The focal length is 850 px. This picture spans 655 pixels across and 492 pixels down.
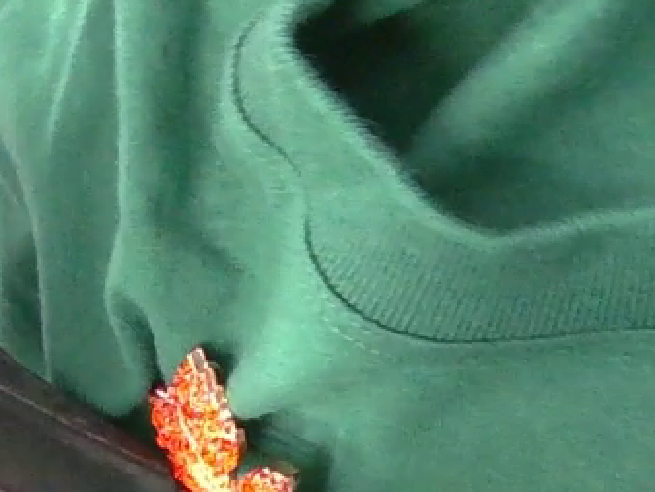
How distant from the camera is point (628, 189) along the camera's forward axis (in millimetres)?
105

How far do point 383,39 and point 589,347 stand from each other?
52mm

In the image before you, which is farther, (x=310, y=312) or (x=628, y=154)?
(x=310, y=312)

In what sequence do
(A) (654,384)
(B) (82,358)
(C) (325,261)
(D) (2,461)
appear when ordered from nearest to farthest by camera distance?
(A) (654,384), (C) (325,261), (D) (2,461), (B) (82,358)

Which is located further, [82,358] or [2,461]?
[82,358]

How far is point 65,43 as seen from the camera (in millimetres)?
167

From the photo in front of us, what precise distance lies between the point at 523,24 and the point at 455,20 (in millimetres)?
11

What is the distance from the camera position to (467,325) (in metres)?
0.112

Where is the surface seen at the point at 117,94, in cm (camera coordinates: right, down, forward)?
(-3.9, -2.8, 15.9)

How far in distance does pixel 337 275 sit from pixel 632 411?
1.73 inches

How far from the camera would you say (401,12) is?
0.395ft

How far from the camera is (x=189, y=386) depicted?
0.512 ft

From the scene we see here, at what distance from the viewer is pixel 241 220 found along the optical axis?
0.475 feet

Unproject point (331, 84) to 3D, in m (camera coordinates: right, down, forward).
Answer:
(0.000, -0.023, 0.124)

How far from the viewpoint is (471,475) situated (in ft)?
0.399

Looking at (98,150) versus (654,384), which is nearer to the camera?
(654,384)

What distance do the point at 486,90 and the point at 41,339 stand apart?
13.0 cm

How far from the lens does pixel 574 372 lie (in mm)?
109

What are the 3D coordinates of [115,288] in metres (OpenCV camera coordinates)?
(-0.040, 0.008, 0.158)

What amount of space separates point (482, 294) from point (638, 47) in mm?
34

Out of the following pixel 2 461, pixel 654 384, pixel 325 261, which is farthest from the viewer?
pixel 2 461

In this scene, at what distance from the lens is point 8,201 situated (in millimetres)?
197
